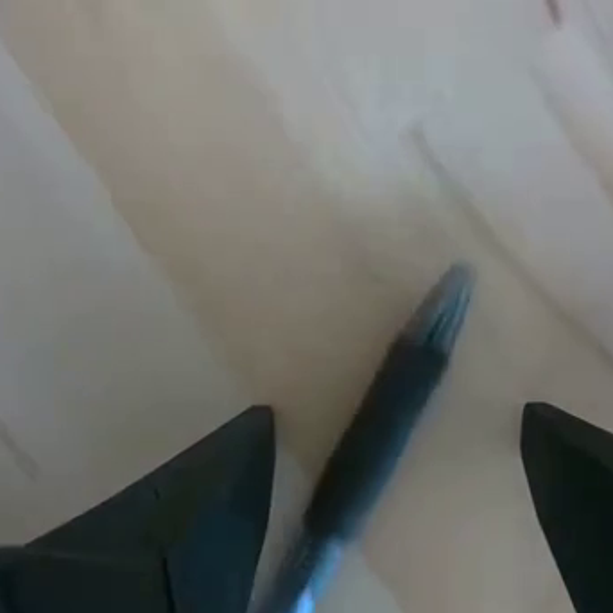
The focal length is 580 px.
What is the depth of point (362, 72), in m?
0.103
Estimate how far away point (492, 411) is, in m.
0.111
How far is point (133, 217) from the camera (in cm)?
10.6
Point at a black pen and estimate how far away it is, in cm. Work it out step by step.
Position in the image: (370, 447)
Edges: (338, 444), (390, 472)
Apparent span = sqrt((390 - 338)^2 + (472 - 444)^2) = 59 px
Real span: about 1.1 cm
Distance from the camera = focal length * real span / apparent span = 580 * 1.1 / 59 = 10.8 cm
